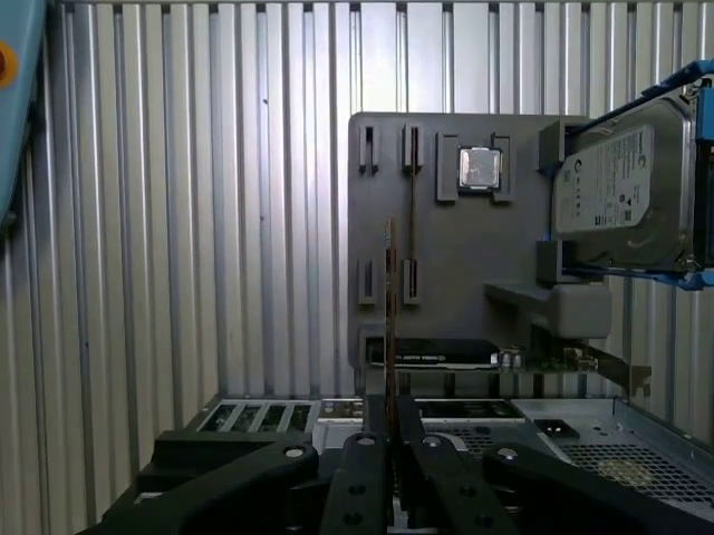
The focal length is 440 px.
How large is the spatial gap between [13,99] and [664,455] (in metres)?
0.541

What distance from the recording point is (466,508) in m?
0.080

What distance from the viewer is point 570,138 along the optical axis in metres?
0.338

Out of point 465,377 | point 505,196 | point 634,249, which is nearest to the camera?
point 634,249

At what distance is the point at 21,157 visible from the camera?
36.8 cm

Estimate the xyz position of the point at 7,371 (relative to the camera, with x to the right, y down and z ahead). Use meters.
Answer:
(-0.304, 0.086, 0.378)

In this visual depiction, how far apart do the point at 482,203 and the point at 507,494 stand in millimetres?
300

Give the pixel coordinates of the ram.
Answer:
[388,319]

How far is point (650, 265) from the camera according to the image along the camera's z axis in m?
0.255

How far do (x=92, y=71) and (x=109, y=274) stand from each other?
0.171 m

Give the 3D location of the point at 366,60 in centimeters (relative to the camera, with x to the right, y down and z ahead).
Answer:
(0.7, -17.9, 37.0)

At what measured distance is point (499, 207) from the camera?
37.0cm

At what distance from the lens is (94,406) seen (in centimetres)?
38.0

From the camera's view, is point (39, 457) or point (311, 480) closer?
point (311, 480)

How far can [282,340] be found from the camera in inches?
14.93

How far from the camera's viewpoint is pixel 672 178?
0.238m

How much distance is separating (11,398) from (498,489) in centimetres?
43.9
